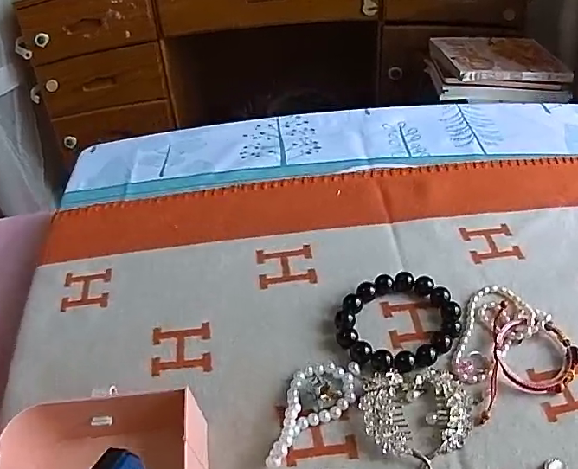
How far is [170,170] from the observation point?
550mm

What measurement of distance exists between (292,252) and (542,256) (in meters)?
0.209

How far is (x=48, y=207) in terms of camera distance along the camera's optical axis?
139.4cm

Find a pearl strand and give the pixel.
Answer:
(312, 420)

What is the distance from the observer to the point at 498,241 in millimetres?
428

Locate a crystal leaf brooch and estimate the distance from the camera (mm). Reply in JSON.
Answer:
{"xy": [416, 415], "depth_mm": 320}

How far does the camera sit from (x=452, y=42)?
3.231ft

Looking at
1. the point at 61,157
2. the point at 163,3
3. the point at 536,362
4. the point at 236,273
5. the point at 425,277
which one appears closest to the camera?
the point at 536,362

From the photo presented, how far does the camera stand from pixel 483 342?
354mm

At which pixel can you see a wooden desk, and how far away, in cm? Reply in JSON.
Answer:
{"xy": [282, 13], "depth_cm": 110.7}

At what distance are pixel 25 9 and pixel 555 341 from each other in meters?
1.229

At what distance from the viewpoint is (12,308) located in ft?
1.969

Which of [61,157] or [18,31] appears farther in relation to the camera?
[61,157]

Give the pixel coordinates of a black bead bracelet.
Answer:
(399, 322)

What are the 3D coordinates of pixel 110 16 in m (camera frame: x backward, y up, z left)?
(-1.088, 0.497, 0.412)

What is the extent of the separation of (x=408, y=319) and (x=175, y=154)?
325 mm

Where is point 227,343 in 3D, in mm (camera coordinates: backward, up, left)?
(-379, -77, 45)

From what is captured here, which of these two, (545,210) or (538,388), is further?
(545,210)

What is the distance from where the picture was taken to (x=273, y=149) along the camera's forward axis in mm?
559

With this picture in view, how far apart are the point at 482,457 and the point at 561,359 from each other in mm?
101

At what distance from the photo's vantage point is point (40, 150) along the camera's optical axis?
134.6 cm
